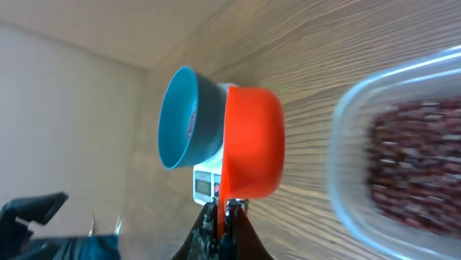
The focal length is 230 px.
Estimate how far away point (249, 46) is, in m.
0.425
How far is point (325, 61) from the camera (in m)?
0.283
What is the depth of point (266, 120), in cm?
10.8
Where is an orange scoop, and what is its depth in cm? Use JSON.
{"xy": [253, 152], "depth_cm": 10.5}
